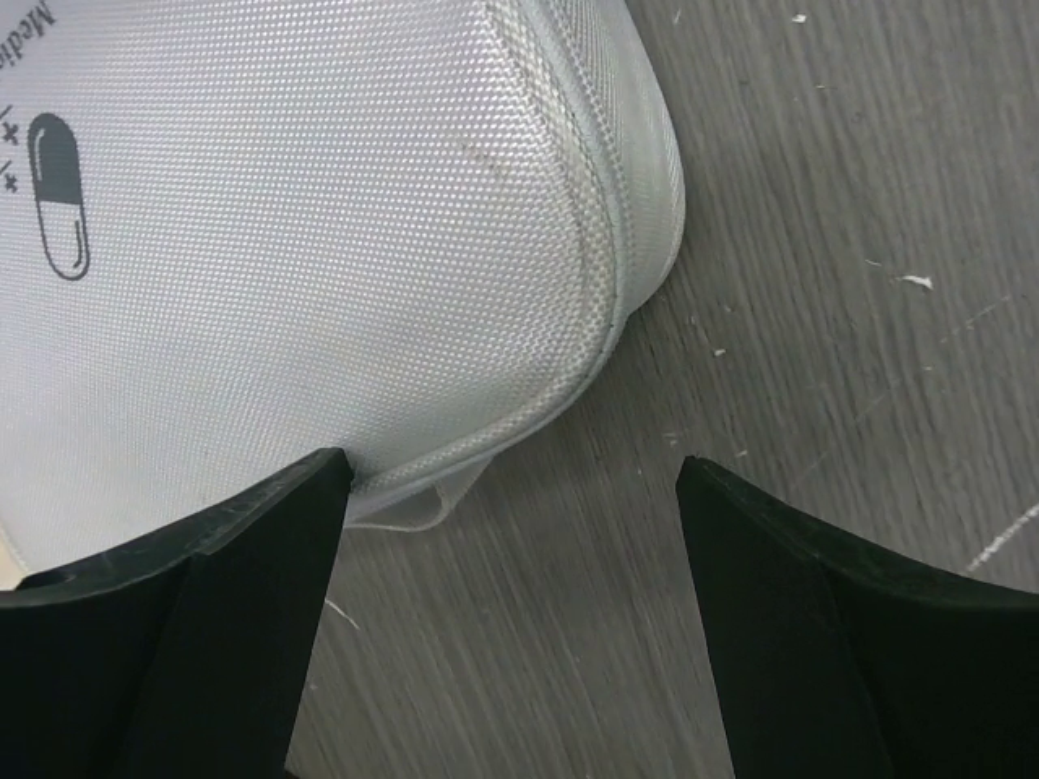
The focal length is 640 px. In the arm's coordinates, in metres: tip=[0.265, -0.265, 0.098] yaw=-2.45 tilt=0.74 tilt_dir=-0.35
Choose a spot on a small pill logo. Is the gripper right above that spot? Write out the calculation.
Small pill logo: at (52, 142)
Spot straight below the gripper: (610, 389)
Gap right in the image ≈ -0.121 m
Gap up in the image ≈ 0.075 m
Image right, in the arm's axes = (cos(yaw), sin(yaw)) = (cos(-2.45), sin(-2.45)) = (-0.770, -0.638)
Image up, in the arm's axes = (-sin(yaw), cos(yaw)) = (0.638, -0.770)
Move = gap right × image right + gap up × image up = -0.121 × (-0.770, -0.638) + 0.075 × (0.638, -0.770) = (0.141, 0.019) m
Goal = tip + move = (0.265, -0.265) + (0.141, 0.019) = (0.406, -0.246) m
Length of the move = √(0.141² + 0.019²) = 0.142 m
Lined up (within 0.02 m)? 0.142 ≥ 0.02, so no
